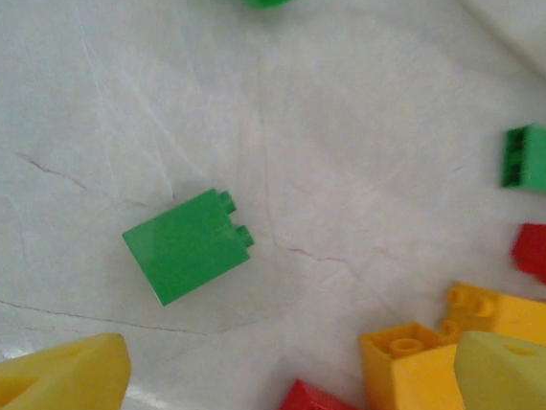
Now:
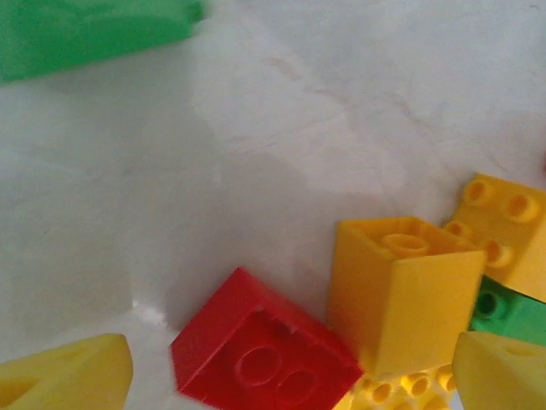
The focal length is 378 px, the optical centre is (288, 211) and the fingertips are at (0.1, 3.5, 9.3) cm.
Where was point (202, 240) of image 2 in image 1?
[271, 364]
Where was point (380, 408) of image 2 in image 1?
out of view
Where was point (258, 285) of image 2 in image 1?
[312, 390]
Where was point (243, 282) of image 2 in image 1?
[301, 388]
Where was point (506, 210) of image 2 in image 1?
[473, 309]
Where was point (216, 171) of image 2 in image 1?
[272, 319]
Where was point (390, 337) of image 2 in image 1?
out of view
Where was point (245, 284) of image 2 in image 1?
[303, 390]
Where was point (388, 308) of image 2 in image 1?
[396, 397]
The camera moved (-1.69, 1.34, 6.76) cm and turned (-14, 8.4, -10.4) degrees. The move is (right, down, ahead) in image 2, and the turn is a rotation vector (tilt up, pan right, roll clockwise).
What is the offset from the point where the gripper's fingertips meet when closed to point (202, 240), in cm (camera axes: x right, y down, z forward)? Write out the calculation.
Same point in image 1: (271, 364)
Lens distortion: small
Without the rotation = (271, 364) rotated by (14, -8.4, 10.4) degrees = (199, 257)
Disparity in y = 257 − 240 = 17 px
Pixels from centre = 257 − 211 = 46 px
Depth = (focal length × move down − pixels from centre × move ahead) ÷ disparity = (378 × 1.34 − 46 × 6.76) ÷ 17 = (506.52 − 310.96) ÷ 17 = 195.56 ÷ 17 = 11.5 cm
Right of the camera = (x − centre x) × depth ÷ focal length = (202 − 288) × 11.5 ÷ 378 = -2.6 cm
Down from the camera = (y − centre y) × depth ÷ focal length = (240 − 211) × 11.5 ÷ 378 = 0.9 cm
Offset = (right, down, depth) − fingertips = (-2.6, 0.9, 11.5) − (0.1, 3.5, 9.3) = (-2.7, -2.6, 2.2) cm
Is that point where the fingertips would close? no
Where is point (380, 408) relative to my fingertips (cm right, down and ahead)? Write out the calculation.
Same point in image 1: out of view, so can't triangulate
Depth ≈ 12.8 cm
Right of the camera ≈ 3.2 cm
Down from the camera ≈ 6.8 cm
Offset = (right, down, depth) − fingertips = (3.2, 6.8, 12.8) − (0.1, 3.5, 9.3) = (3.1, 3.3, 3.5) cm
Is that point where the fingertips would close? no
